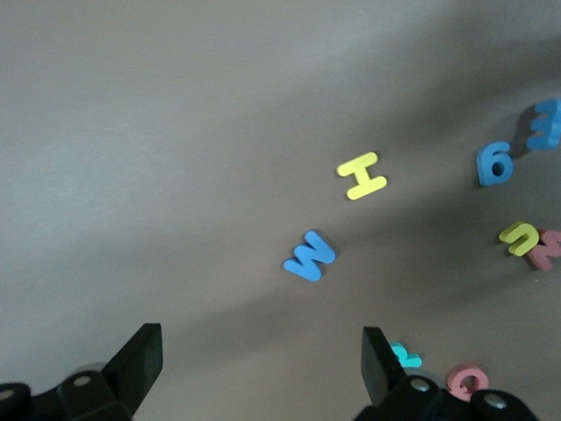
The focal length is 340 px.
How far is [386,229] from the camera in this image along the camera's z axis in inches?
11.09

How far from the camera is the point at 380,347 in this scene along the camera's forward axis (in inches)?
5.03

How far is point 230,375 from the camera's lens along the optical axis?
305 millimetres

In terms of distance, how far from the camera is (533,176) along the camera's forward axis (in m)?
0.273

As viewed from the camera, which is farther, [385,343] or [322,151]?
[322,151]

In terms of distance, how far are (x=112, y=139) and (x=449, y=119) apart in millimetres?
267

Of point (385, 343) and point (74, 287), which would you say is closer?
point (385, 343)

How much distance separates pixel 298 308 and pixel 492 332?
0.572ft

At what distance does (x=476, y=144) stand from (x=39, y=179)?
354 millimetres

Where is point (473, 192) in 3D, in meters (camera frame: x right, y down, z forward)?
(0.158, -0.014, 0.276)

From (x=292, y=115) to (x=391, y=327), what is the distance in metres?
0.200

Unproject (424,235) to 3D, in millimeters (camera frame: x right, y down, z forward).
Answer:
(120, 21, 282)

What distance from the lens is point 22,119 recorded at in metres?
0.269

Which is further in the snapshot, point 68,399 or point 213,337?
point 213,337

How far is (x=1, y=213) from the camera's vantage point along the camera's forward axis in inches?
11.07

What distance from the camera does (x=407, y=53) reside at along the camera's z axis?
10.16 inches

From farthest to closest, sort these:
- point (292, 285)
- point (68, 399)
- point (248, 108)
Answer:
1. point (292, 285)
2. point (248, 108)
3. point (68, 399)

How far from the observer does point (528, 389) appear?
306 mm

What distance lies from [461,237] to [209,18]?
26.5cm

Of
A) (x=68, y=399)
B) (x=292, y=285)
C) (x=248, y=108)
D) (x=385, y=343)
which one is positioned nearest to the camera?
(x=68, y=399)

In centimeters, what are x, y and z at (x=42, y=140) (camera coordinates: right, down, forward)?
(-19.0, -5.6, 27.1)

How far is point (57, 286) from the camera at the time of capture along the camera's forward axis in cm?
29.2

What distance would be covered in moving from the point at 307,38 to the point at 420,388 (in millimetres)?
242
